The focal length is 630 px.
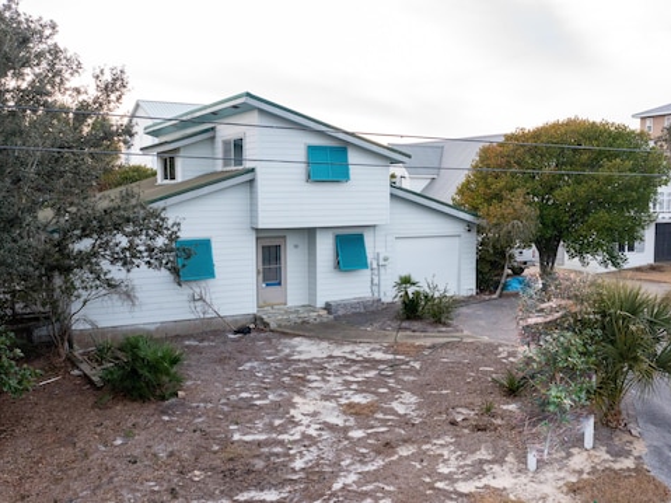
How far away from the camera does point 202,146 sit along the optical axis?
19.3 m

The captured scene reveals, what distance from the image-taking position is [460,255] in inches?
792

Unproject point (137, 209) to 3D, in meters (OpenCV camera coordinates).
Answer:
(-3.52, -0.75, 11.30)

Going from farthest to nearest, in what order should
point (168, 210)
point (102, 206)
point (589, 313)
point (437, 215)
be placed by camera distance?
point (437, 215) > point (168, 210) > point (102, 206) > point (589, 313)

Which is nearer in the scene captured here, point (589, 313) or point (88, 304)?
point (589, 313)

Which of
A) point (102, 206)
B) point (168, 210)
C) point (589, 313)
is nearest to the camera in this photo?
point (589, 313)

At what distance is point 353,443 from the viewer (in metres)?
8.43

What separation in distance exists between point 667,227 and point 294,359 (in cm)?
2903

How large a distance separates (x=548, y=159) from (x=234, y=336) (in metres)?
13.1

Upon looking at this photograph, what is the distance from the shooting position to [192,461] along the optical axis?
792 centimetres

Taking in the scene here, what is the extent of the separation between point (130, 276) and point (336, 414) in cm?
756

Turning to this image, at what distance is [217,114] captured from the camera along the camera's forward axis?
17.6 m

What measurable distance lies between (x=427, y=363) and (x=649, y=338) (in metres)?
4.91

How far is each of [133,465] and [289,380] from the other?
4.00 m

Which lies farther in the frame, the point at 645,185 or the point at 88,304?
the point at 645,185

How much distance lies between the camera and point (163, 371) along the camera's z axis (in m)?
10.2

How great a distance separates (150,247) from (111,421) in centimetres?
353

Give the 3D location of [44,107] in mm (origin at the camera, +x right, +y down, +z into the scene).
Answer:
(-4425, -2194, 9681)

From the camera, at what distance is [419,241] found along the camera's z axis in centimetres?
1933

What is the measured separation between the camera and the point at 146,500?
6907 mm

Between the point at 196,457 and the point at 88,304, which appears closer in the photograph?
the point at 196,457

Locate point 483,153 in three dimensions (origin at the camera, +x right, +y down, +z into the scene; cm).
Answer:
(546, -360, 2288)

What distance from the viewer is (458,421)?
9.14m
